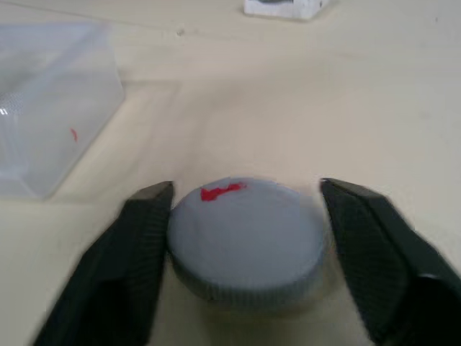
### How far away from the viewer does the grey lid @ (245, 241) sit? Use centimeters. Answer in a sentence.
Seen from the camera, the grey lid @ (245, 241) lies at a depth of 8.1 centimeters.

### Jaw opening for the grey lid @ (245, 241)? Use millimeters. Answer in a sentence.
The grey lid @ (245, 241) is approximately 47 millimeters in width.

